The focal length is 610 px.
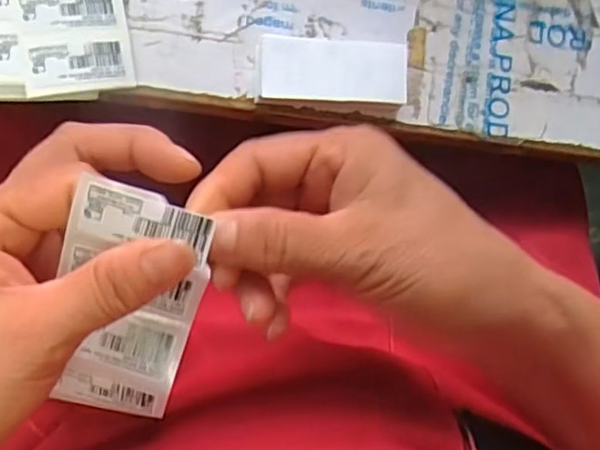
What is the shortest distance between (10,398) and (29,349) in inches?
0.66

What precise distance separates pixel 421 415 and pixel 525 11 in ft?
0.777

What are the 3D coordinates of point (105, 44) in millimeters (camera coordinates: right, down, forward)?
(-95, -88, 293)

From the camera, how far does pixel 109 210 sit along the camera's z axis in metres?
0.201

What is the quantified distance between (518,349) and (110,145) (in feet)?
0.574

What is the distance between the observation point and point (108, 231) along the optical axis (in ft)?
0.668

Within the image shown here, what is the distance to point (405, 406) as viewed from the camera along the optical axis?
0.272 metres

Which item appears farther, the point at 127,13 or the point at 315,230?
the point at 127,13

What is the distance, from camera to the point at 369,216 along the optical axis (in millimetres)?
214

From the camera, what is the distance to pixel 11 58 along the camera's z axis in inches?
11.06

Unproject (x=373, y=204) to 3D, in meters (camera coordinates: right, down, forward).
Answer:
(0.026, -0.007, 0.217)

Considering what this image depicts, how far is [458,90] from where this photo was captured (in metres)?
0.346

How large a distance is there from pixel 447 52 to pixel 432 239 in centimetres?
17.0

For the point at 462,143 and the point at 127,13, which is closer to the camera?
the point at 127,13

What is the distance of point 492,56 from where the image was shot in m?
0.353

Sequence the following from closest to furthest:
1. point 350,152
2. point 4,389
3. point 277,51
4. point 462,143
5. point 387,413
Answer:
point 4,389, point 350,152, point 387,413, point 277,51, point 462,143

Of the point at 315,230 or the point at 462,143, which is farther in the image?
the point at 462,143

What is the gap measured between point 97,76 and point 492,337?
214 millimetres

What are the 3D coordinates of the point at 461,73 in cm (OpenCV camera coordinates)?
(9.0, -8.4, 34.7)

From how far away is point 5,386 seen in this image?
7.29 inches

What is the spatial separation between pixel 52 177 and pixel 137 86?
0.379 feet

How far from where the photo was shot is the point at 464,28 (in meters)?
0.350

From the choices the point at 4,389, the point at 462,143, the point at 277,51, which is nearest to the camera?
the point at 4,389
